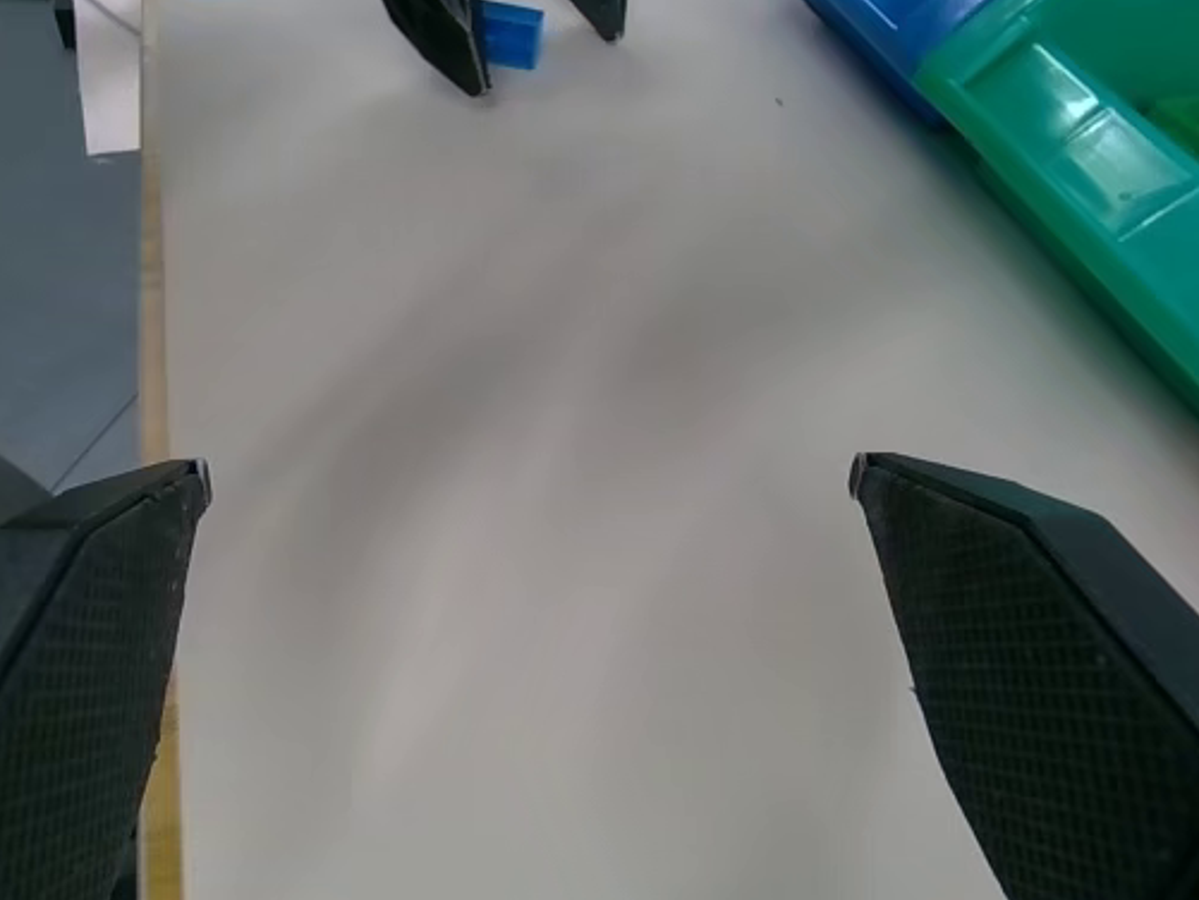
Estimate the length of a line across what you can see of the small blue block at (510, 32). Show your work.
Physical size ≈ 1.7 cm
Opposite edges: (506, 66), (514, 5)
Apparent size = √((514 - 506)² + (66 - 5)²) = 62 px
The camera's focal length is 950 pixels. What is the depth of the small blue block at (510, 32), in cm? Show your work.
Depth = focal length · physical size / apparent size = 950 · 1.7 / 62 = 26.0 cm
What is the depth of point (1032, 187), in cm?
22.1
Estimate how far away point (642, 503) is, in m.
0.18
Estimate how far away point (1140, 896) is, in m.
0.06
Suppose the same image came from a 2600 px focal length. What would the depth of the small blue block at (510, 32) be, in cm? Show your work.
Depth = focal length · physical size / apparent size = 2600 · 1.7 / 62 = 71.3 cm
